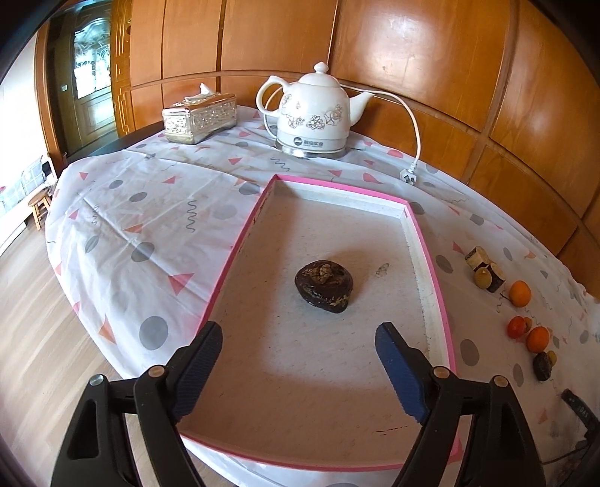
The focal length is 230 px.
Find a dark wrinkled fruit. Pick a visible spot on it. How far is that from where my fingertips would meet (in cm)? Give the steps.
Where the fingertips would meet: pixel (297, 320), depth ≈ 13.1 cm
Dark wrinkled fruit: pixel (323, 283), depth ≈ 17.7 cm
Forward = object depth - fingertip depth = 17.7 - 13.1 = 4.6 cm
Right of the fingertips ≈ 2.0 cm
Down from the fingertips ≈ -1.7 cm
Distance = √(forward² + right² + down²) = √(4.6² + 2.0² + (-1.7)²) = 5.3 cm
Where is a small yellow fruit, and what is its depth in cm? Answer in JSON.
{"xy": [482, 274], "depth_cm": 22.9}
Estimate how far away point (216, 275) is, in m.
0.20
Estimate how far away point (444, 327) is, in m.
0.16
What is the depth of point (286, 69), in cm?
43.9
